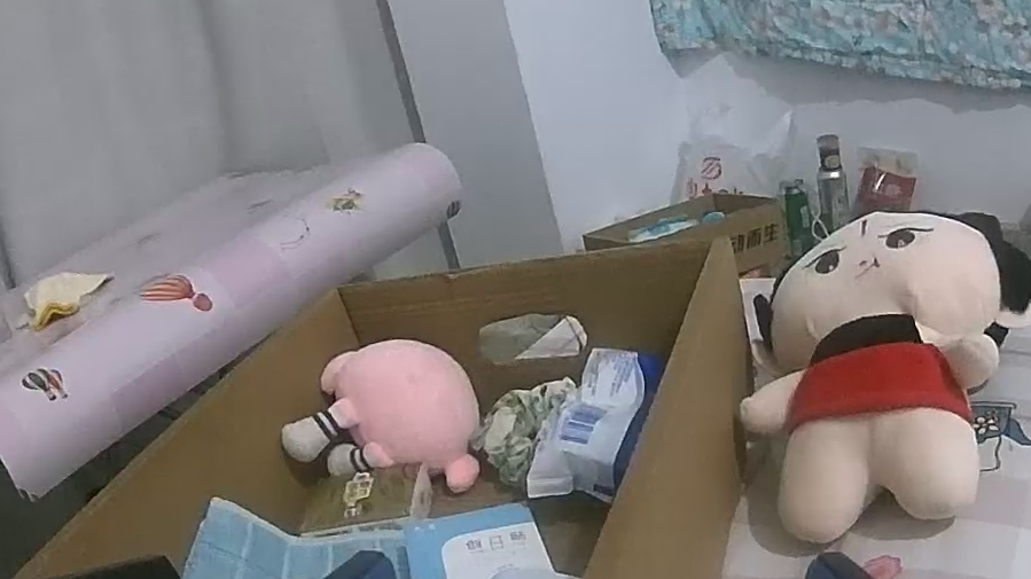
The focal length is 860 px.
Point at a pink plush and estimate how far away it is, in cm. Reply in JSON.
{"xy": [403, 403], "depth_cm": 53.2}
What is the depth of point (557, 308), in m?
0.576
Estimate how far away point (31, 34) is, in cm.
111.6
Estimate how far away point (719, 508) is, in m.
0.407
